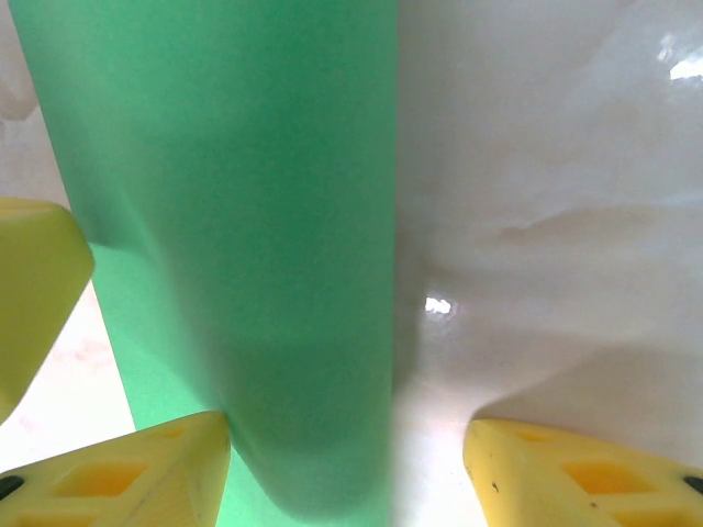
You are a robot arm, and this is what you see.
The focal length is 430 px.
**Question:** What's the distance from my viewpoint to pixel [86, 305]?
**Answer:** about 11.5 centimeters

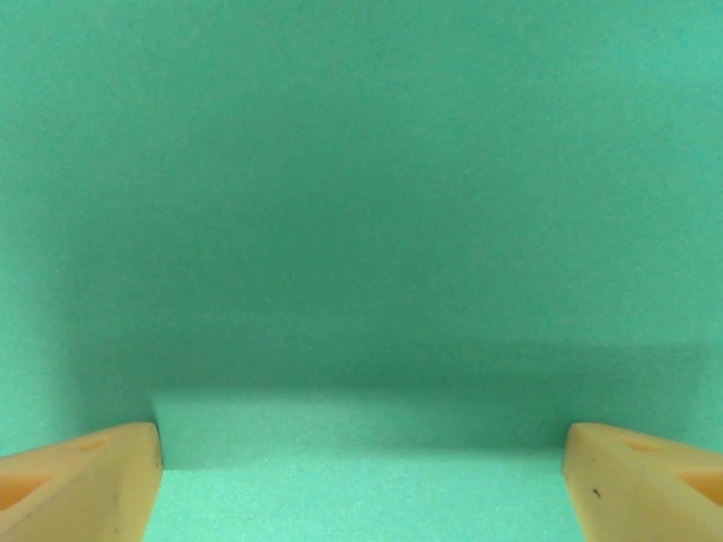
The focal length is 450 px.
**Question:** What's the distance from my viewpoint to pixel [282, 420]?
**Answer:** about 8.8 centimeters

